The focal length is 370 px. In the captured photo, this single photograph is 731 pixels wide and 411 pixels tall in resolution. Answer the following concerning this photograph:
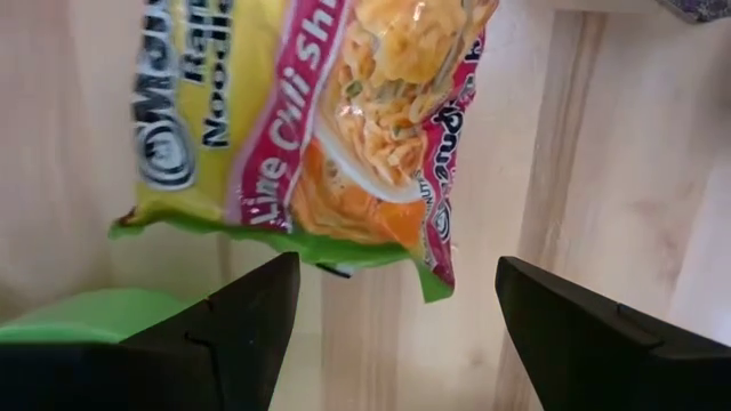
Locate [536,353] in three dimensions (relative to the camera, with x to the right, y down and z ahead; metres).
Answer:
(0.039, 0.034, 0.086)

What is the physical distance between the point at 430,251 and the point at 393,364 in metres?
0.092

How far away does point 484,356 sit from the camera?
0.622ft

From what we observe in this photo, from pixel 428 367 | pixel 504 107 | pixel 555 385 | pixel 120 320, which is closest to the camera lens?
pixel 555 385

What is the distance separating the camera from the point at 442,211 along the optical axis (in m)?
0.126

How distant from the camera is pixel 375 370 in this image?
0.185 meters

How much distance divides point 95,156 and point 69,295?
2.48 inches

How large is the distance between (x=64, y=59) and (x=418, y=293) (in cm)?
16.8

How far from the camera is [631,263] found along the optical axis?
183 mm

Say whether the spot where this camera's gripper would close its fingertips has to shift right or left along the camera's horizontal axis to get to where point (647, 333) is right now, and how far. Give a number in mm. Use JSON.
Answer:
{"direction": "right", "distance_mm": 36}

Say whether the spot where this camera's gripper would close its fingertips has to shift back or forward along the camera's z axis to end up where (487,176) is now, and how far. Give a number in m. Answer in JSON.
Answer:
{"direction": "forward", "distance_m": 0.052}

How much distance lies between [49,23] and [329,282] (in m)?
0.141

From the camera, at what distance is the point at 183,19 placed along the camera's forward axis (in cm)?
9.3

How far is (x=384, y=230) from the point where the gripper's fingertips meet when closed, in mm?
13

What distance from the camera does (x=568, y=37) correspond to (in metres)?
0.148

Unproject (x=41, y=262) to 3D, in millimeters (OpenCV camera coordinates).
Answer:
(-134, 23, 152)

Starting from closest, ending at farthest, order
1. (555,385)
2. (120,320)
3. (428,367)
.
(555,385) < (120,320) < (428,367)

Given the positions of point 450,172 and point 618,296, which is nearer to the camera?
point 450,172

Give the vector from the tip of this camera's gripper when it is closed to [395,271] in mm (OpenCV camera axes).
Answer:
(3, 11, 61)

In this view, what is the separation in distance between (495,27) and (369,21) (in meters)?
0.072

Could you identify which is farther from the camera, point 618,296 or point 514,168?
point 618,296

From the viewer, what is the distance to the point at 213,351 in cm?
5.9

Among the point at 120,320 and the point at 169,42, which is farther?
the point at 120,320

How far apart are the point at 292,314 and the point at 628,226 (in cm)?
16.5

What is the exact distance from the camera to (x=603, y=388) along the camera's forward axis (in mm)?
65

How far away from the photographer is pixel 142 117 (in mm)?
103

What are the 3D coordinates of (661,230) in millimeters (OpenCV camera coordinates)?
(143, 11, 179)
